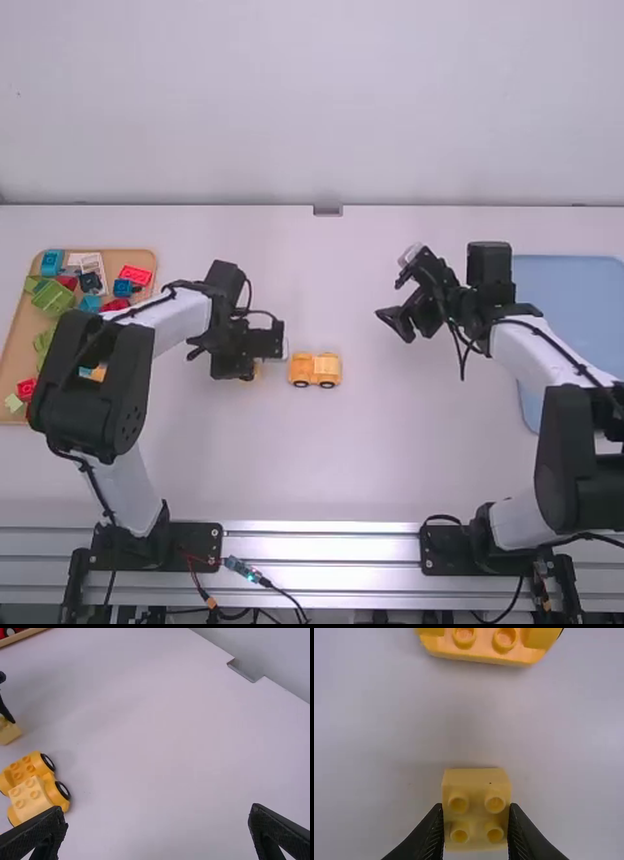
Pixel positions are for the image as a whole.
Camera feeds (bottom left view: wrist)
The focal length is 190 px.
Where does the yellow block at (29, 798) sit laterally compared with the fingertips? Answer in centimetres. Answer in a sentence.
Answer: Measured sideways from the fingers, the position of the yellow block at (29, 798) is 13.6 centimetres to the left.
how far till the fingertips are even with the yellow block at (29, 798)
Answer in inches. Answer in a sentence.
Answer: The forward offset of the yellow block at (29, 798) from the gripper's fingertips along the gripper's pointing direction is 3.4 inches.
